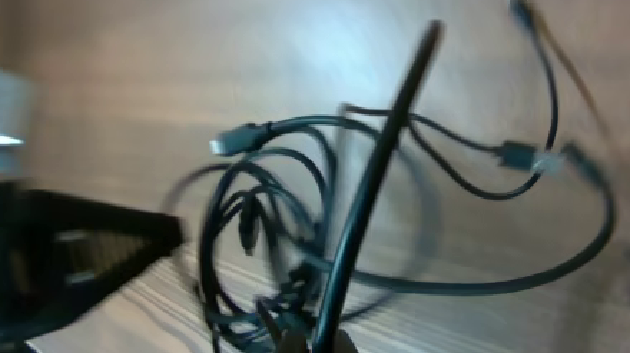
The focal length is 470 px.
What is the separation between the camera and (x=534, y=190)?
283 millimetres

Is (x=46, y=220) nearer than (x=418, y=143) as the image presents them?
Yes

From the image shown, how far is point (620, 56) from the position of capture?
0.252 metres

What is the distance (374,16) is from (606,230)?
213 mm

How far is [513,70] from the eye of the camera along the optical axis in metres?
0.288

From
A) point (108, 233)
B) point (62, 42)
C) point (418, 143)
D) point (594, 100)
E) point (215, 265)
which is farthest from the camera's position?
point (62, 42)

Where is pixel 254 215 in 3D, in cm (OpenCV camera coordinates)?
(-5.7, 3.7, 43.9)

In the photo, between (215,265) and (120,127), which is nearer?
(215,265)

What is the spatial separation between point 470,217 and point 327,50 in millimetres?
174

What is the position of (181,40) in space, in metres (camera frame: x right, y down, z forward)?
(-0.144, -0.146, 0.500)

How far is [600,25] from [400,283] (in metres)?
0.211

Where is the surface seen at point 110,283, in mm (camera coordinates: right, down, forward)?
(-102, 54, 231)

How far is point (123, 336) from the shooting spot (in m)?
0.610

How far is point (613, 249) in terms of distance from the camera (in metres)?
0.258

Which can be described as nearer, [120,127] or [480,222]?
[480,222]

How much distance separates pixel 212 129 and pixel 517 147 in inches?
11.65

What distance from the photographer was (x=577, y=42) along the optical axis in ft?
0.868

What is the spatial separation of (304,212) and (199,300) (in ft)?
0.594

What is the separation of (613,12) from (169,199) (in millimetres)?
442

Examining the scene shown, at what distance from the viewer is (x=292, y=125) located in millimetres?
402

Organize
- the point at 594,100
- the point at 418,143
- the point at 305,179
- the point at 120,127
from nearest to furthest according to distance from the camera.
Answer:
1. the point at 594,100
2. the point at 418,143
3. the point at 305,179
4. the point at 120,127

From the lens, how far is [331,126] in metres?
0.379

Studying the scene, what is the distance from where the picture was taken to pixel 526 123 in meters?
0.285
